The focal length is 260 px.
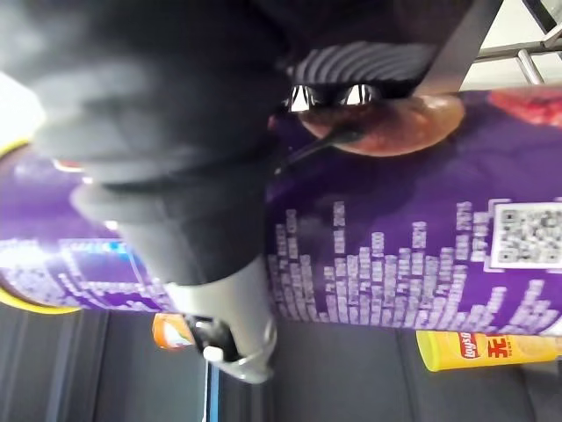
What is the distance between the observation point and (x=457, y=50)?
0.289 ft

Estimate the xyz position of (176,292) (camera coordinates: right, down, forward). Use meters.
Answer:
(-0.025, 0.018, 0.067)

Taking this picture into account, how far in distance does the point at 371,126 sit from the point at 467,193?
0.098ft

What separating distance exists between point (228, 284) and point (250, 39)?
5.2 cm

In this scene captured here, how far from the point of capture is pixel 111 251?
0.280 feet

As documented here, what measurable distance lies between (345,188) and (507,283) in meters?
0.05

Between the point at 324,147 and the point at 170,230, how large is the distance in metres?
0.05

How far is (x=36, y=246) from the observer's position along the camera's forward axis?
0.09 meters

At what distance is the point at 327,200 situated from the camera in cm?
7.3

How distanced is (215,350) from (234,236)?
0.04 metres

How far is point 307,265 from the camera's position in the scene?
79 millimetres

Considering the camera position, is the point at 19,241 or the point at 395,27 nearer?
the point at 395,27

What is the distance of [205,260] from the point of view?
61mm

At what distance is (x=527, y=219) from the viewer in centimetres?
6.5

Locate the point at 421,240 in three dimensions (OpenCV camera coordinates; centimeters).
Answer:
(3.9, 0.5, 7.0)

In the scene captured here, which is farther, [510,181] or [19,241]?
[19,241]

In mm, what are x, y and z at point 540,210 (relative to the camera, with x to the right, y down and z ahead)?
(65, -3, 64)

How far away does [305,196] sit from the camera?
74 mm

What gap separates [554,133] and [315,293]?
0.246ft

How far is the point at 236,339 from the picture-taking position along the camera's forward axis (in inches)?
2.95
